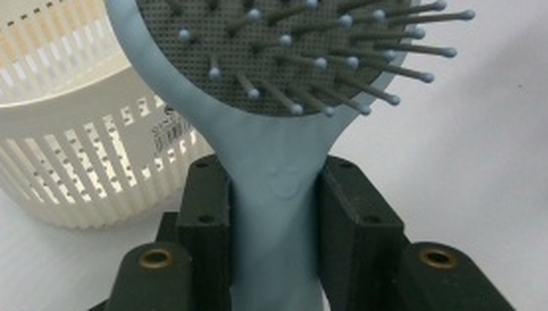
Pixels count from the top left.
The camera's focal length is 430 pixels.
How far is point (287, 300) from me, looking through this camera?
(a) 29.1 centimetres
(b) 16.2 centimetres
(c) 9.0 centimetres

c

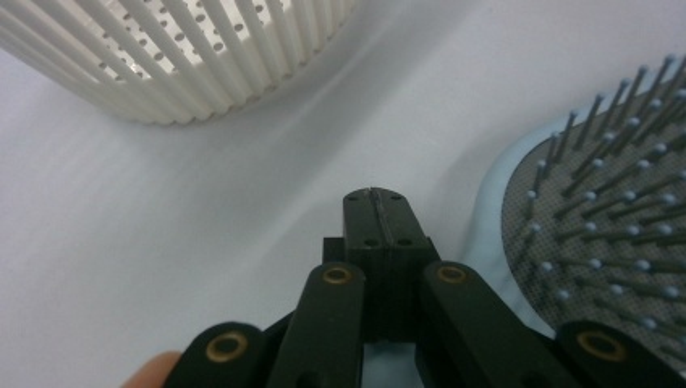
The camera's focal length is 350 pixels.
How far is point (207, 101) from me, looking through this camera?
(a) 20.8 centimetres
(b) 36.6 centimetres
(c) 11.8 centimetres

c

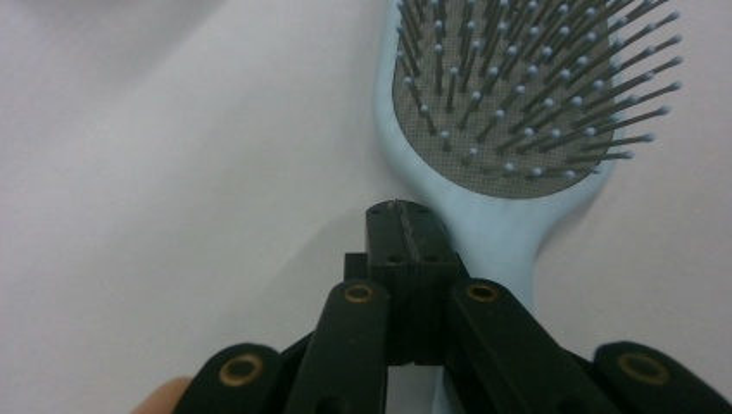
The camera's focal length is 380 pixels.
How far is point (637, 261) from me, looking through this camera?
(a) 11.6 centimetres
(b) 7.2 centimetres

a

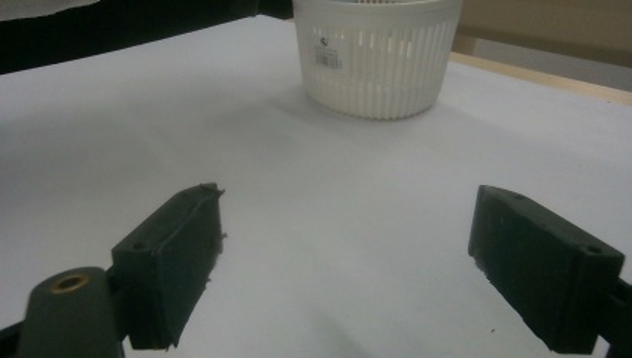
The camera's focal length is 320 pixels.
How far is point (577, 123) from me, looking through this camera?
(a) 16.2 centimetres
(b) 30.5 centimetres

b

